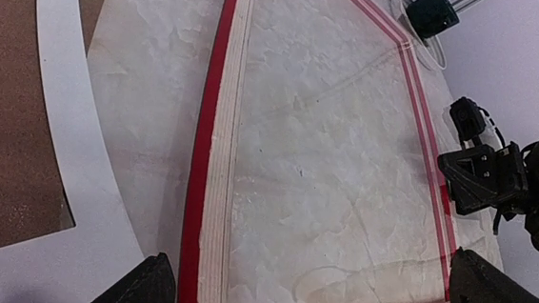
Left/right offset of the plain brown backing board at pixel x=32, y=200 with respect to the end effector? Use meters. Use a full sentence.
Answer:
The left/right gap between the gripper fingers and the plain brown backing board at pixel x=32, y=200 measures 0.110 meters to the left.
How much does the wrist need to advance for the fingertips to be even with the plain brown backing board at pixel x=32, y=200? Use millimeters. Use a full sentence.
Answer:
The forward distance from the fingertips along the approach axis to the plain brown backing board at pixel x=32, y=200 is 12 millimeters.
